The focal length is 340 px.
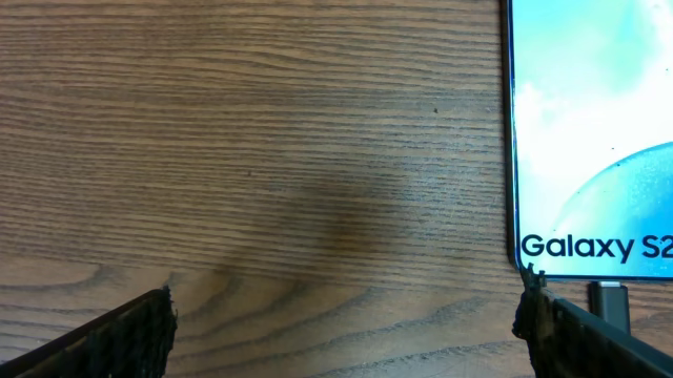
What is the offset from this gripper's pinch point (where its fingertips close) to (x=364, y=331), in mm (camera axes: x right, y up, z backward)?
(13, -30, -58)

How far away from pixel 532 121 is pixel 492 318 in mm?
87

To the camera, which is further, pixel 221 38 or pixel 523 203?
pixel 221 38

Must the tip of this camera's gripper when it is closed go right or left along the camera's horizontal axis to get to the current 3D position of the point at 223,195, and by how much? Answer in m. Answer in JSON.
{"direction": "left", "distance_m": 0.054}

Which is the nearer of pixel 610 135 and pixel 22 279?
pixel 610 135

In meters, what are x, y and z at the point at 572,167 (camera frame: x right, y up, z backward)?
(0.099, 0.009, -0.142)

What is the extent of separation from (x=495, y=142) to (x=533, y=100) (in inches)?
0.91

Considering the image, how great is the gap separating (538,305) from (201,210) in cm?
14.2

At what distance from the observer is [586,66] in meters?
0.143

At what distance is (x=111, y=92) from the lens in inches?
6.82

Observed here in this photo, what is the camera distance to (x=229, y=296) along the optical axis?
0.161m

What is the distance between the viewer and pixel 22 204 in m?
0.176

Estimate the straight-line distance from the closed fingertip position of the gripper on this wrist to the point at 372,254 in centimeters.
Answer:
6.2

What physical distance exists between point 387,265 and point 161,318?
9.8 centimetres

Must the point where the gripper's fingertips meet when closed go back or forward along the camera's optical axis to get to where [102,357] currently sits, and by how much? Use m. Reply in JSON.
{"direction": "back", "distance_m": 0.036}

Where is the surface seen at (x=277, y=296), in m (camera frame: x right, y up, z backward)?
(-0.028, -0.050, -0.158)

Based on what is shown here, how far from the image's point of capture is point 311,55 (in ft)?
0.532

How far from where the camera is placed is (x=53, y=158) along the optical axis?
0.175 metres

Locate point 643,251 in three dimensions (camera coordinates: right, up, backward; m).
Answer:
(0.124, -0.025, -0.137)

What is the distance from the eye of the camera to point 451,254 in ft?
0.494

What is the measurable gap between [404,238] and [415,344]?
0.047 m

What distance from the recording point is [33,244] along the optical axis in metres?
0.174

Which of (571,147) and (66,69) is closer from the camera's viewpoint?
(571,147)

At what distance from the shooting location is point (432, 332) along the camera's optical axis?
0.149 metres

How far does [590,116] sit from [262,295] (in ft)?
0.537
